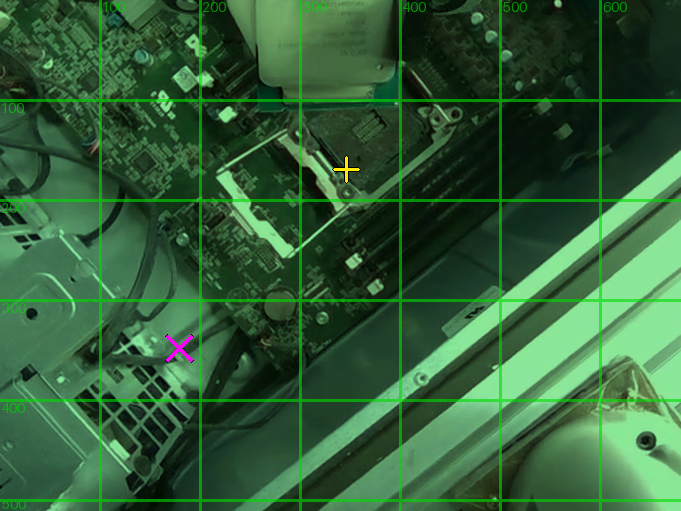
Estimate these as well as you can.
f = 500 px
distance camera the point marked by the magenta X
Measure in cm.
33.8
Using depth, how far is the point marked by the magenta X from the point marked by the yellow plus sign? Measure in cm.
16.2
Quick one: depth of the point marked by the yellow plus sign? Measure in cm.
30.7
